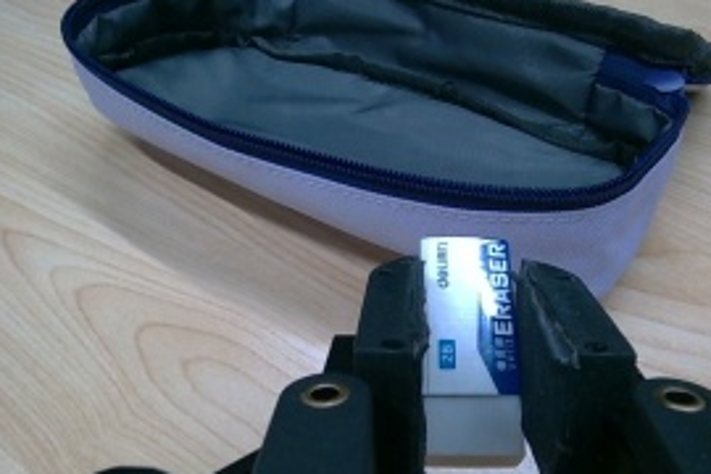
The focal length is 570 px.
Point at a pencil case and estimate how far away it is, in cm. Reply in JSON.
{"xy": [438, 104], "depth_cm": 24.4}
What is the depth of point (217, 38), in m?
0.268
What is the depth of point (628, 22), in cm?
19.7
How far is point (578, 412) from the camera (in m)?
0.075
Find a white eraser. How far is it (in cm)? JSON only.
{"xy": [472, 359], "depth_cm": 9.4}
